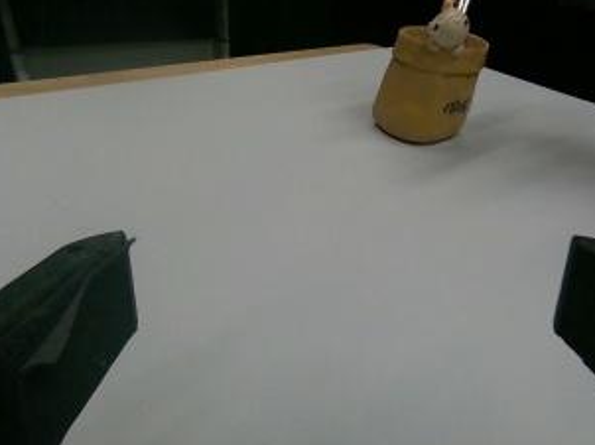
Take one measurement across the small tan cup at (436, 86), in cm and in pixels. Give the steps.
Real size ≈ 7.3 cm
Endpoints: (387, 70), (471, 99)
Size in pixels = √((471 - 387)² + (99 - 70)²) = 89 px
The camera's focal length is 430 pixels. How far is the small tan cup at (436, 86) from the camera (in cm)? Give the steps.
Distance = focal length · real size / size in pixels = 430 · 7.3 / 89 = 35.3 cm
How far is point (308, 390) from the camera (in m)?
0.165
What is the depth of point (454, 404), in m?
0.167
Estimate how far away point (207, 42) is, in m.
1.710
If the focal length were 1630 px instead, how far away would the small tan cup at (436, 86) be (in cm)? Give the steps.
Distance = focal length · real size / size in pixels = 1630 · 7.3 / 89 = 133.7 cm
